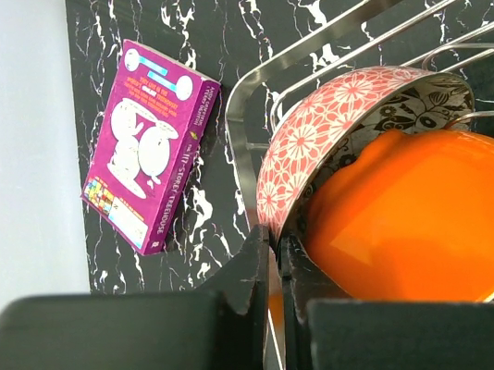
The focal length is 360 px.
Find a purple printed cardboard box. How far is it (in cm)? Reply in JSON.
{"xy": [162, 101], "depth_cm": 36.2}
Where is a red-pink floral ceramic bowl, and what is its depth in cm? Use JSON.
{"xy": [326, 131], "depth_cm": 12.8}
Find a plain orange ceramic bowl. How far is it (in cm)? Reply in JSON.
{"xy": [439, 215], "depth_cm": 11.5}
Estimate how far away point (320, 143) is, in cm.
12.6
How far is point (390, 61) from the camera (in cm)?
25.7
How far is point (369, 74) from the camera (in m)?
0.142
